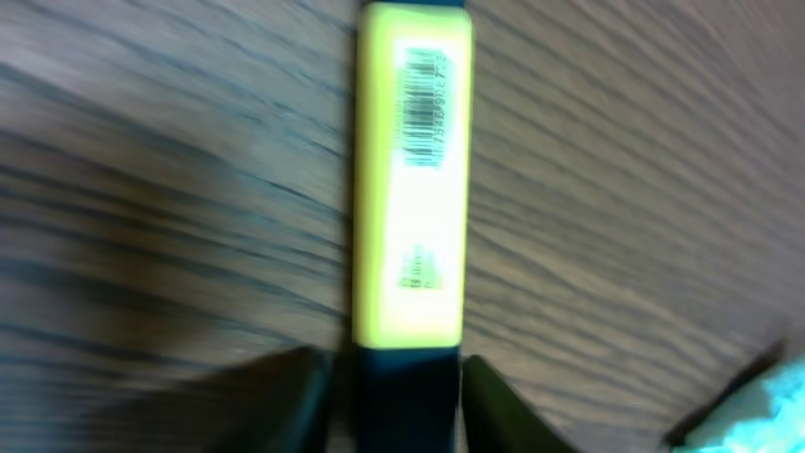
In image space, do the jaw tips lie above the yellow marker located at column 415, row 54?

No.

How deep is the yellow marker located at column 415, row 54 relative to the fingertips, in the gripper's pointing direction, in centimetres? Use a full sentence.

Looking down the gripper's axis, the fingertips are behind the yellow marker located at column 415, row 54 by 2.4 centimetres.

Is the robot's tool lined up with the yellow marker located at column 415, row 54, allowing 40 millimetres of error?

No.

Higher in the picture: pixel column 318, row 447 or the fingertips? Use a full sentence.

In the picture, the fingertips appear higher than pixel column 318, row 447.

